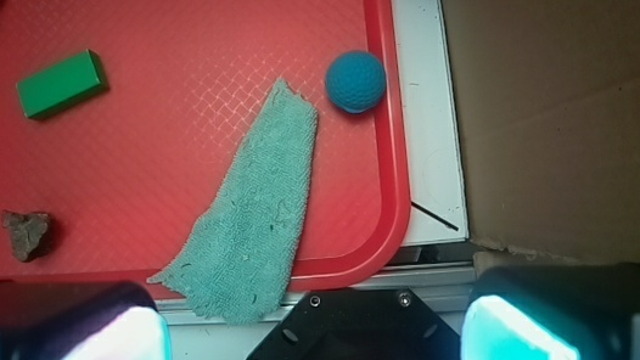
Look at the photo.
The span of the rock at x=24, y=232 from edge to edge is 0.026 metres.
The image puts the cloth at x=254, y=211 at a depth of 0.282 metres.
